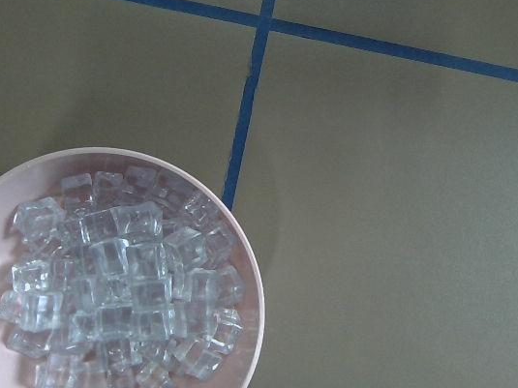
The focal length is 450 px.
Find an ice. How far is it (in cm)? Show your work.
Pixel: (107, 253)
Edge pixels: (108, 239), (108, 274)
Size in pixels = 274 - 239 = 35 px
Real size ≈ 2.4 cm
Distance from the camera = focal length * real size / size in pixels = 450 * 2.4 / 35 = 30.9 cm
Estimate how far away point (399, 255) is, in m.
0.37
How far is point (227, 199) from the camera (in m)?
0.37
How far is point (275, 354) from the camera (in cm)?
37.2
